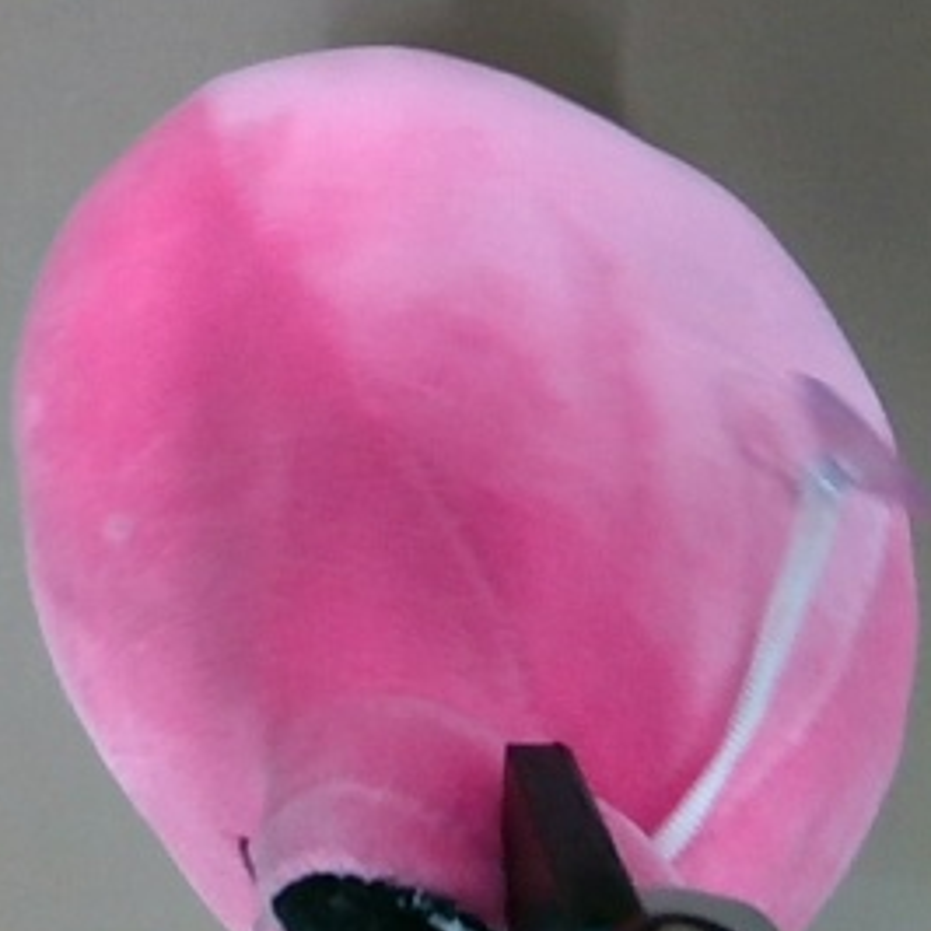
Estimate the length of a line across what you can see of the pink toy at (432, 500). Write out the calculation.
Real span ≈ 12.7 cm
Opposite edges: (28, 529), (894, 468)
Span in pixels = √((894 − 28)² + (529 − 468)²) = 868 px
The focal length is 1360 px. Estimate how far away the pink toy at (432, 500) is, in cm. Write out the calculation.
Depth = focal length × real span ÷ span in pixels = 1360 × 12.7 ÷ 868 = 19.9 cm
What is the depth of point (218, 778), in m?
0.165
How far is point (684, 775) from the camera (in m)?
0.166
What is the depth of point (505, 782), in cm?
15.0
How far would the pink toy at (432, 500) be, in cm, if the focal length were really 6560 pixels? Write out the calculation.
Depth = focal length × real span ÷ span in pixels = 6560 × 12.7 ÷ 868 = 96.0 cm
